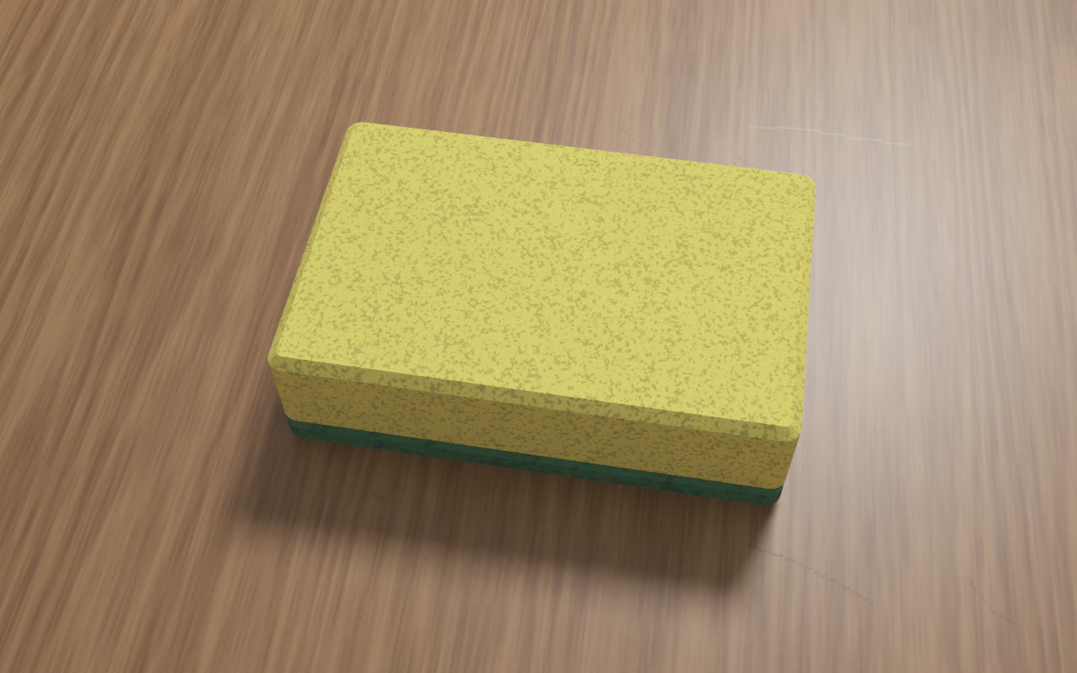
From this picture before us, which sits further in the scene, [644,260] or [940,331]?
[940,331]

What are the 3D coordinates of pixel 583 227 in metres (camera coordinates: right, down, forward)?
(0.009, -0.022, 0.259)

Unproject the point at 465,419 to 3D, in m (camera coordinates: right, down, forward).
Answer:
(-0.014, 0.016, 0.245)

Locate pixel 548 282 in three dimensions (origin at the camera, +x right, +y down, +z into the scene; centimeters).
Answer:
(0.2, -1.1, 25.1)

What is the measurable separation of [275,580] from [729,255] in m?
0.110

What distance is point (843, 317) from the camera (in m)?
0.281

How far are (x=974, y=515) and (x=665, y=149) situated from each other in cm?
11.4

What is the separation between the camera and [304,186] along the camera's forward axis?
0.304 meters

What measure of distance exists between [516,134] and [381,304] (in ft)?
0.270

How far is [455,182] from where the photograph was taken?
0.266 metres

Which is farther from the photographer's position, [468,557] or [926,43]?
[926,43]

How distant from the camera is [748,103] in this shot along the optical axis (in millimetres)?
319

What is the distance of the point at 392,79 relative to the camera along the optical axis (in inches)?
12.77

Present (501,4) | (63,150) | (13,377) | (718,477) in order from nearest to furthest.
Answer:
(718,477) < (13,377) < (63,150) < (501,4)

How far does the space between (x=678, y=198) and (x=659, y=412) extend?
0.052 m

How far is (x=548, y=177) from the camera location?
10.51 inches

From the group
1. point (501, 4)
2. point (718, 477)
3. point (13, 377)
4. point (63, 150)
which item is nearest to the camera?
point (718, 477)

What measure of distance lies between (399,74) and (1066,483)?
0.610 feet

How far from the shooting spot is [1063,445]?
0.858ft

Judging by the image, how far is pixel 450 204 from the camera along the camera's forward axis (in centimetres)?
26.3

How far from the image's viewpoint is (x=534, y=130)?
0.314 metres

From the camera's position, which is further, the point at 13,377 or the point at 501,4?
the point at 501,4

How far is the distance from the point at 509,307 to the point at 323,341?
37mm
